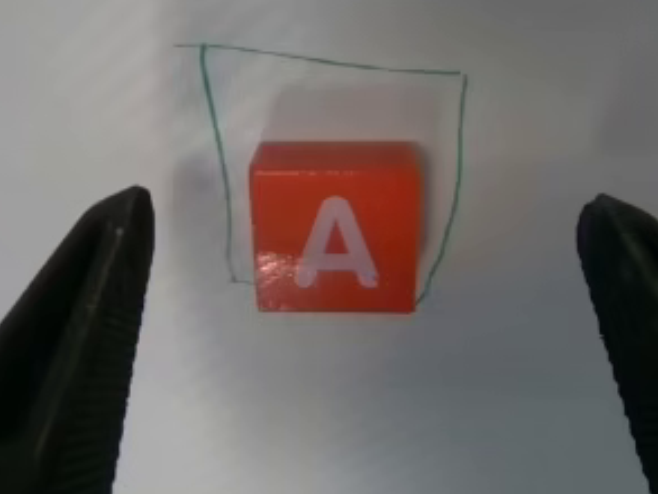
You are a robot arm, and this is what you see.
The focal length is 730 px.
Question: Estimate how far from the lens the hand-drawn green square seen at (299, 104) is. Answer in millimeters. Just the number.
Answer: 133

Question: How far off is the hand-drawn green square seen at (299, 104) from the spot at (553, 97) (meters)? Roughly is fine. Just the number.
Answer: 0.05

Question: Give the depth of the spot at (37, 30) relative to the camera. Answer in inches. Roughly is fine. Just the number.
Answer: 5

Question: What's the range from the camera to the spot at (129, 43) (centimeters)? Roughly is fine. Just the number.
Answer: 13

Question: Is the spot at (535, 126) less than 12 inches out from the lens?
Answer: yes

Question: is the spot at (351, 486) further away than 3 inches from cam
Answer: yes

